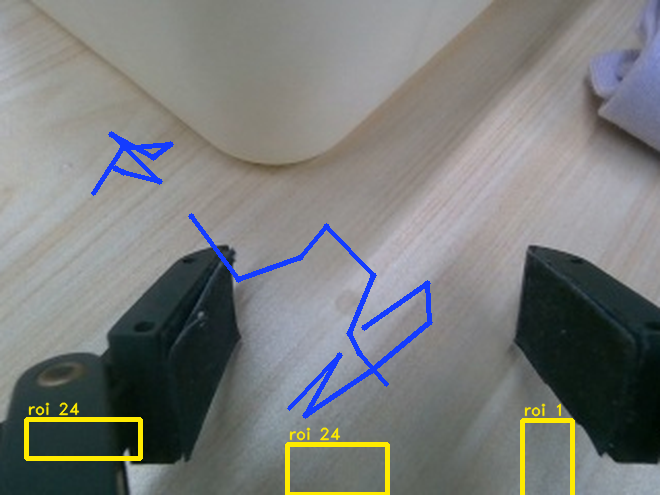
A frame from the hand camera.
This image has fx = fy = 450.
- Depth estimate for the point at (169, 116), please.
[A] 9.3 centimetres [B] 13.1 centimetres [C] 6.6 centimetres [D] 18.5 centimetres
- [B]
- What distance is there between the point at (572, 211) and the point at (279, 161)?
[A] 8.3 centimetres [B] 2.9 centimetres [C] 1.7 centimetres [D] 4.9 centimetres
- [A]
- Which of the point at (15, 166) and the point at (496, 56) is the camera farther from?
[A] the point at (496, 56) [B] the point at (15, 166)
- [A]
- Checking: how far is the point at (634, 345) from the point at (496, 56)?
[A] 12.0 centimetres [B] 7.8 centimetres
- [A]
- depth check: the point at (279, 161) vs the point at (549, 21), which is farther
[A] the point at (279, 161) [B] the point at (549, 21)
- [B]
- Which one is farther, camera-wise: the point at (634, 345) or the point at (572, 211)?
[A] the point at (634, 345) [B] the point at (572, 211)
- [B]
